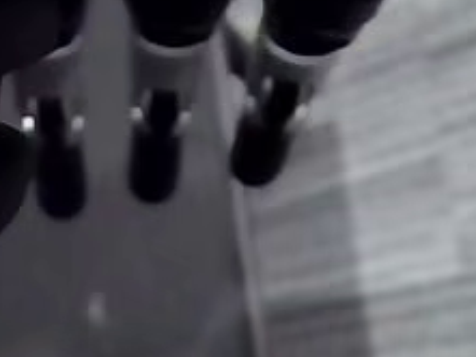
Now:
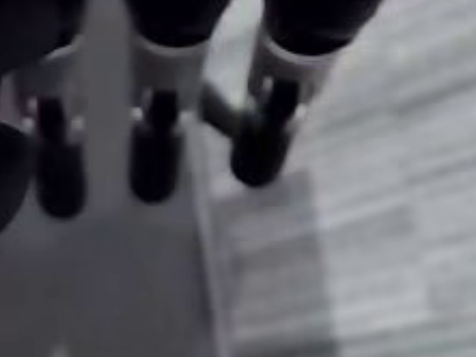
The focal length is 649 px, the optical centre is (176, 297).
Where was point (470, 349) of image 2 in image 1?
out of view
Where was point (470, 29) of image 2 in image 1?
out of view
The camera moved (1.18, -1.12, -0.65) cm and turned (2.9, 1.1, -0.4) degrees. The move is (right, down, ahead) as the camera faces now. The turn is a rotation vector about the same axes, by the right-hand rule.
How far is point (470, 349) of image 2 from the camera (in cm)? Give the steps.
Match in image 1: out of view, so can't triangulate
Depth: about 56.4 cm
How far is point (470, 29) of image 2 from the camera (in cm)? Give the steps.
Match in image 1: out of view, so can't triangulate
Depth: about 58.1 cm
